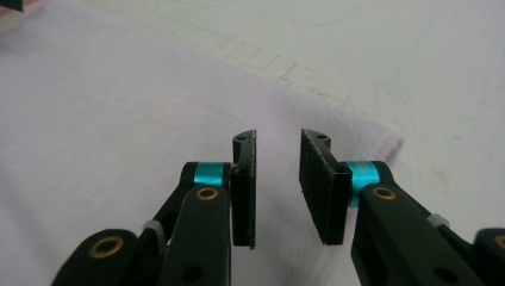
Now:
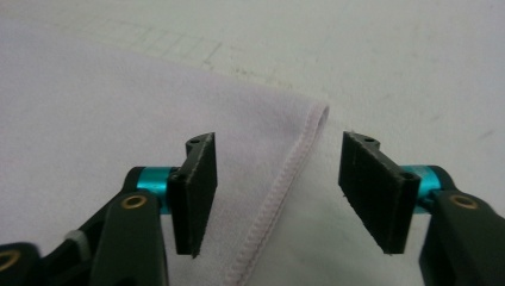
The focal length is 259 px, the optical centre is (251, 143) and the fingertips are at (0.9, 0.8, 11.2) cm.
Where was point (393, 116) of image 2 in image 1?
[463, 157]
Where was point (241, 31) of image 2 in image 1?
[315, 54]
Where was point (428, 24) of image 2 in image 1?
[498, 75]
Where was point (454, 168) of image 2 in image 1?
out of view
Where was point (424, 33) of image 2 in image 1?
[494, 84]
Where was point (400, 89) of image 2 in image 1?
[470, 133]
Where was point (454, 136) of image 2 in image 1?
out of view
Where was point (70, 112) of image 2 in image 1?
[159, 106]
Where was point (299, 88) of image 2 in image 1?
[372, 117]
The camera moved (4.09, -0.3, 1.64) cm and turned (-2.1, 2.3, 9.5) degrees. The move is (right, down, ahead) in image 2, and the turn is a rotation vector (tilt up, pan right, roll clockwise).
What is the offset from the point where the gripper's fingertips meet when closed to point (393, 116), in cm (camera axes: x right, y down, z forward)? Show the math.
Match in image 1: (463, 157)
Lens distortion: small
With the camera's turn undone = (463, 157) rotated by (2.1, -2.3, -9.5) degrees = (445, 114)
Parallax in x = 445 − 393 = 52 px
Pixels from centre = 445 − 251 = 194 px
Depth = (focal length × move right − pixels from centre × move ahead) / parallax = (259 × 4.09 − 194 × 1.64) / 52 = (1059.31 − 318.16) / 52 = 741.15 / 52 = 14.3 cm
Right of the camera = (x − centre x) × depth / focal length = (393 − 251) × 14.3 / 259 = 7.8 cm
Down from the camera = (y − centre y) × depth / focal length = (116 − 143) × 14.3 / 259 = -1.5 cm
From the fingertips = (right, down, depth) − fingertips = (7.8, -1.5, 14.3) − (0.9, 0.8, 11.2) = (6.9, -2.3, 3.1) cm
If I closed now, would that point be between the fingertips? no
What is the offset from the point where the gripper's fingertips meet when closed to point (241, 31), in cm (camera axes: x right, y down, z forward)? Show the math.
Match in image 1: (315, 54)
Lens distortion: small
With the camera's turn undone = (315, 54) rotated by (2.1, -2.3, -9.5) degrees = (289, 35)
Parallax in x = 289 − 241 = 48 px
Pixels from centre = 289 − 251 = 38 px
Depth = (focal length × move right − pixels from centre × move ahead) / parallax = (259 × 4.09 − 38 × 1.64) / 48 = (1059.31 − 62.32) / 48 = 996.99 / 48 = 20.8 cm
Right of the camera = (x − centre x) × depth / focal length = (241 − 251) × 20.8 / 259 = -0.8 cm
Down from the camera = (y − centre y) × depth / focal length = (31 − 143) × 20.8 / 259 = -9.0 cm
From the fingertips = (right, down, depth) − fingertips = (-0.8, -9.0, 20.8) − (0.9, 0.8, 11.2) = (-1.7, -9.8, 9.6) cm
If I closed now, would that point be between the fingertips? no
